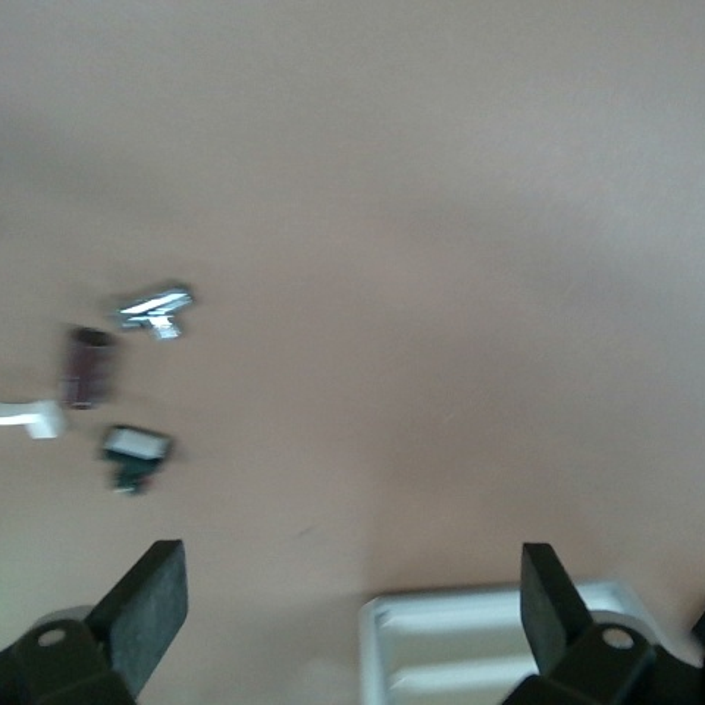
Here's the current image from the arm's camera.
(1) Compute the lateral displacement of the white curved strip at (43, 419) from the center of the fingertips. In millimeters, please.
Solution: It's 275 millimeters left.
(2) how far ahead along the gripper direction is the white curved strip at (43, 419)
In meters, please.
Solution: 0.30 meters or so.
